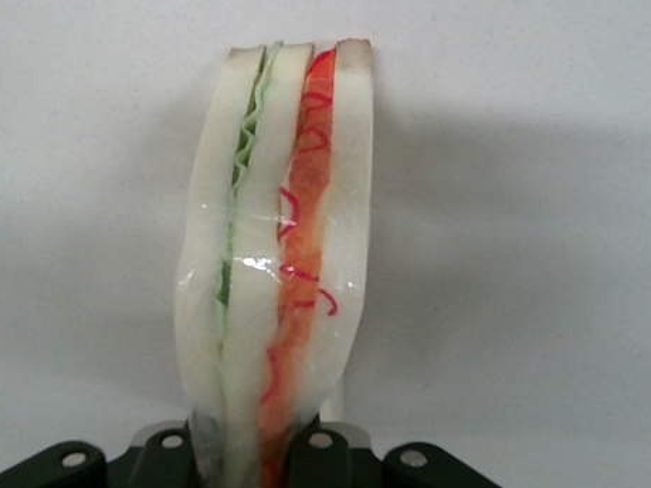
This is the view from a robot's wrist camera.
1. how far away is pixel x=135, y=403 from the camera in this shot
I need it in m.
0.230m.
2. What is the distance between the camera and pixel x=380, y=247? I need it in m.
0.204m.
3. How far is the sandwich located at x=280, y=284 from pixel x=431, y=448? I need it in m.
0.046m.
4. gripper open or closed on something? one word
Closed
5. Looking at this photo, what's the depth of the sandwich located at x=280, y=284? I need it in m.
0.122m.
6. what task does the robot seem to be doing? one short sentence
It seems to be gripping a wrapped sandwich, likely to pick it up or place it.
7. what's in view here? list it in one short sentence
A sandwich in clear wrap, black gripper fingers with round metal fasteners, and a plain pale grey-white background.
